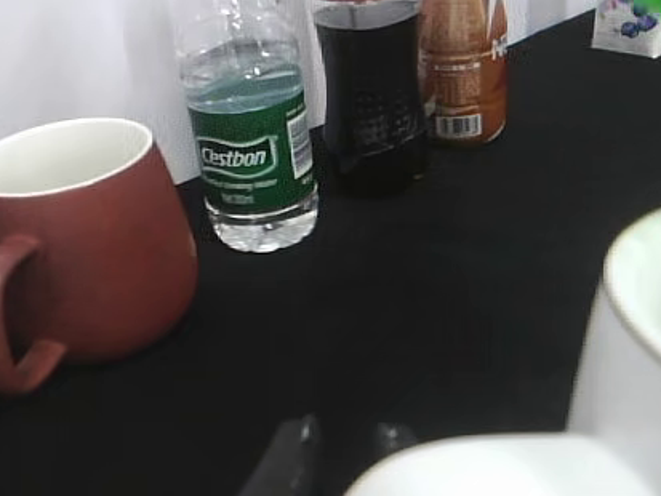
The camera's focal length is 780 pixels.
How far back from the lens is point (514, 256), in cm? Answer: Roughly 33.3 cm.
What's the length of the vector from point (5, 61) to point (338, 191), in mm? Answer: I'd say 171 mm.
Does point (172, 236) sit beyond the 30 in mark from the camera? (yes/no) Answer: No.
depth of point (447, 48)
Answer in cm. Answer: 41.7 cm or so.
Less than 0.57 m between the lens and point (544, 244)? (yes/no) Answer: Yes.
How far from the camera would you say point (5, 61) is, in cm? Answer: 37.6 cm from the camera.
